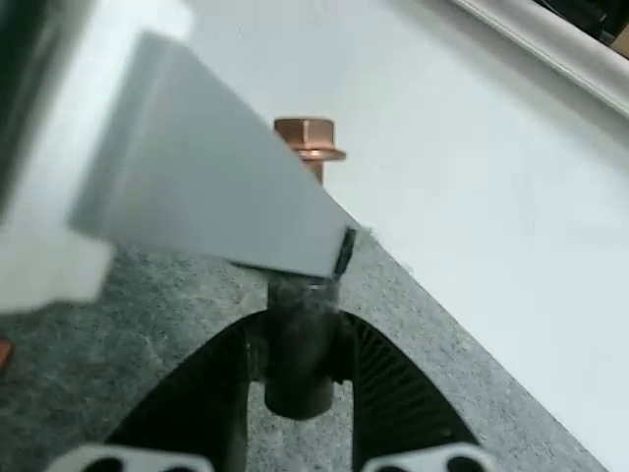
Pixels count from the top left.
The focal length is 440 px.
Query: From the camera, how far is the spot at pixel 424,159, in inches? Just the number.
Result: 18
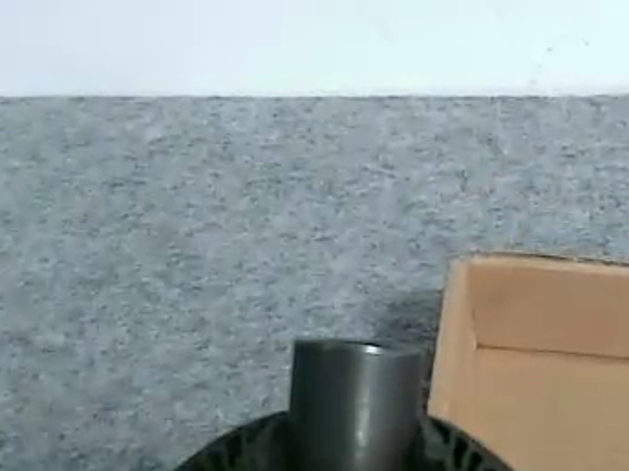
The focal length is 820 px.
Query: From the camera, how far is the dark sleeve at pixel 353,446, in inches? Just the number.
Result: 4
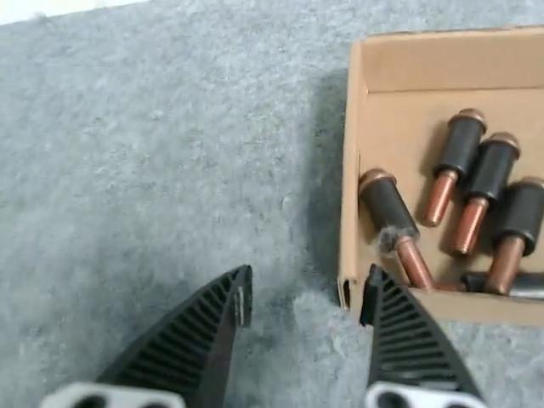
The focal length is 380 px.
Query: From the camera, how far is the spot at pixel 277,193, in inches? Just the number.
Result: 9
